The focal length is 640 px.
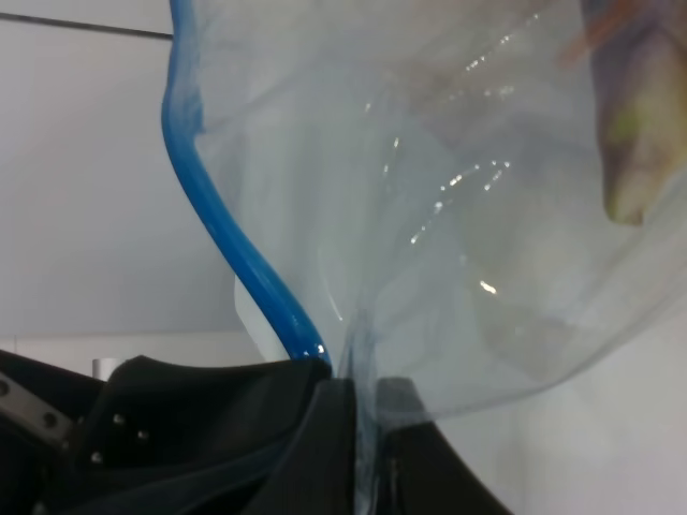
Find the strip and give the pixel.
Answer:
(224, 251)

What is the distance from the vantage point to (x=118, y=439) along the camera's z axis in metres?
0.107

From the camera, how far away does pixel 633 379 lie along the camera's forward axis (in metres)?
0.269

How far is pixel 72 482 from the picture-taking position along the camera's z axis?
0.092 m

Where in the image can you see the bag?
(462, 216)

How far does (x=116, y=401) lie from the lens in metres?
0.108

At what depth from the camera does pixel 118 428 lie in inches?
4.23
